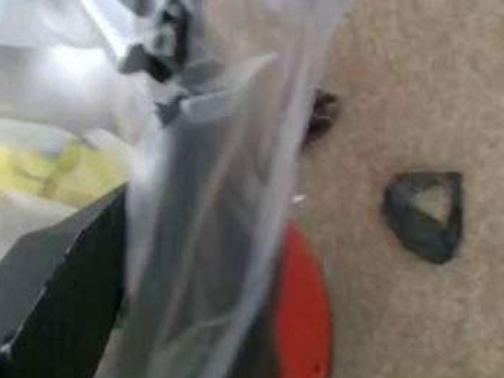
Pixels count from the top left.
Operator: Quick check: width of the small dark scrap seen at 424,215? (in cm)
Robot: approx. 5.7 cm
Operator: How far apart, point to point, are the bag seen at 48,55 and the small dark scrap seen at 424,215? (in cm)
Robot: approx. 29.7 cm
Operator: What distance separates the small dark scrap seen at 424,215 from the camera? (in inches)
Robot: approx. 14.6 in
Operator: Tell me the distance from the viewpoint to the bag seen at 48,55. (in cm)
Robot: approx. 13.2 cm
